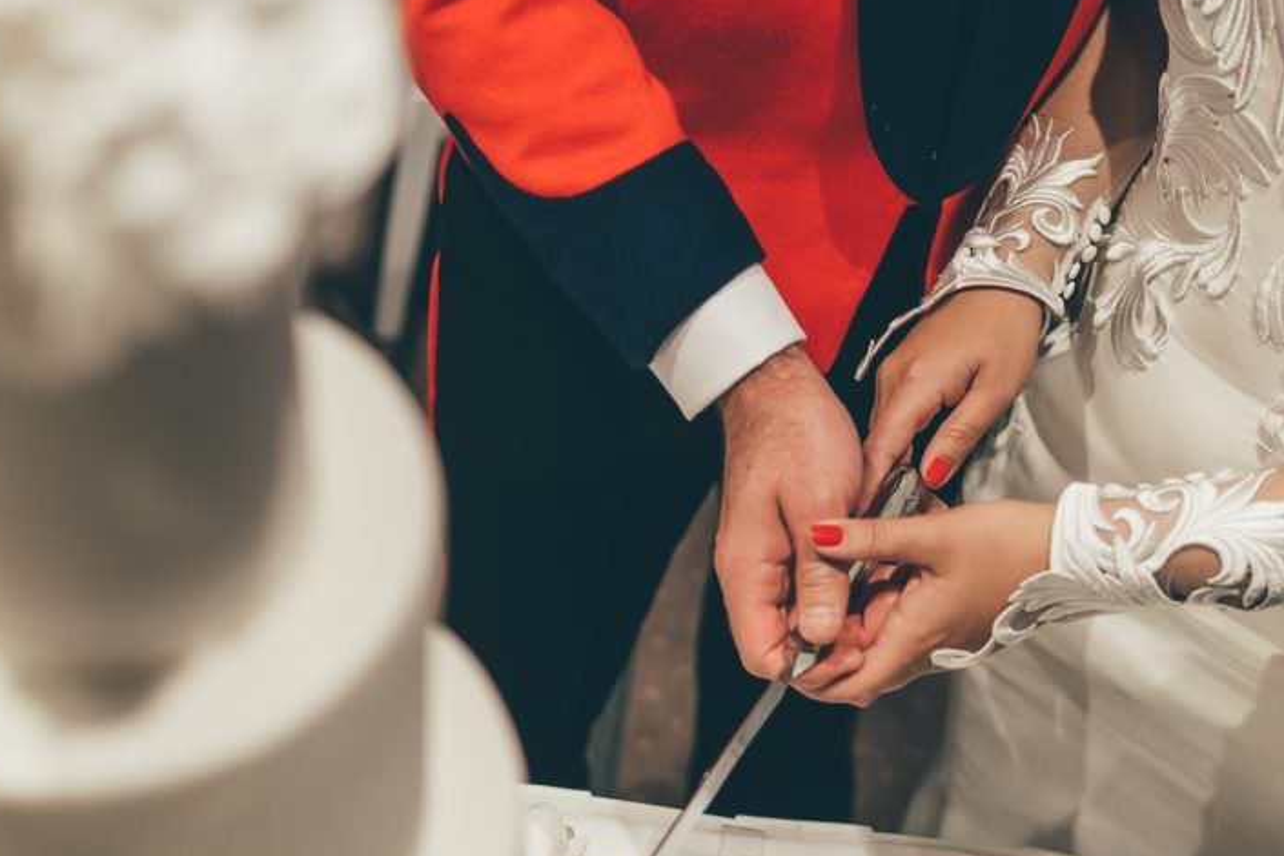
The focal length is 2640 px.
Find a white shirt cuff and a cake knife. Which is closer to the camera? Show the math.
White shirt cuff: at (725, 341), depth ~ 137.7 cm
Cake knife: at (751, 723), depth ~ 117.8 cm
Depths: 117.8 < 137.7
Answer: cake knife
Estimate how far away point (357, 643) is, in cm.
67.5
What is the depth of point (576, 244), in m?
1.367
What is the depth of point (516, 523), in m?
1.569
